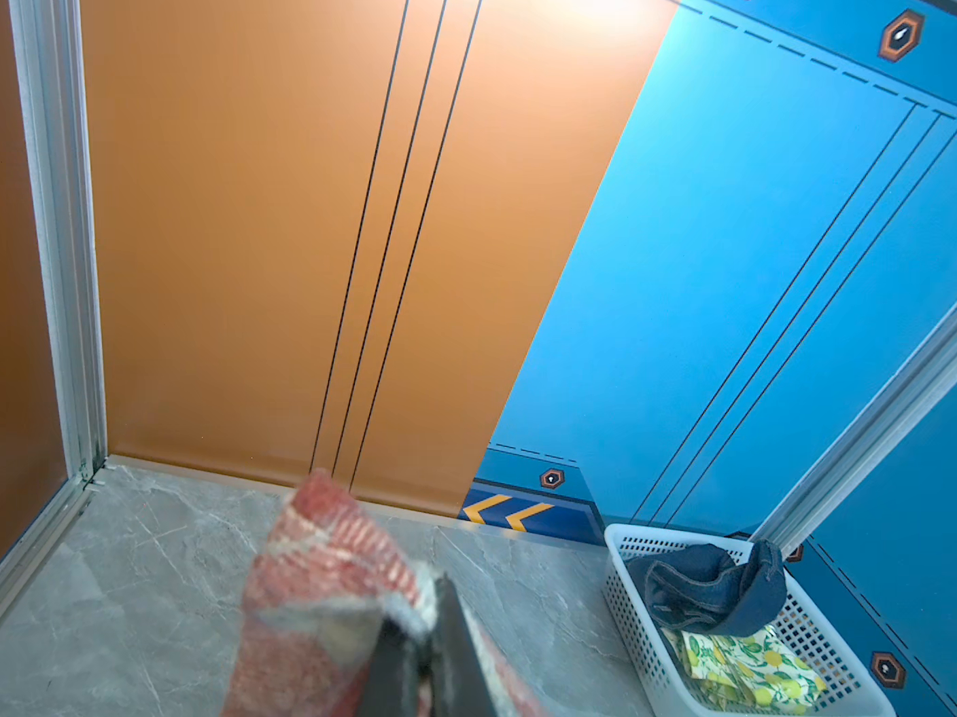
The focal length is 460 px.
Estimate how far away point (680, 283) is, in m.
0.636
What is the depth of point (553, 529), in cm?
86.0
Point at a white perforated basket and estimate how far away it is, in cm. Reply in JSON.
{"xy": [856, 707], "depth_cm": 63.2}
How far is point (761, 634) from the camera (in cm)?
68.6
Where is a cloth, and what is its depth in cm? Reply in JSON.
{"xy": [706, 595], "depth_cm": 66.4}
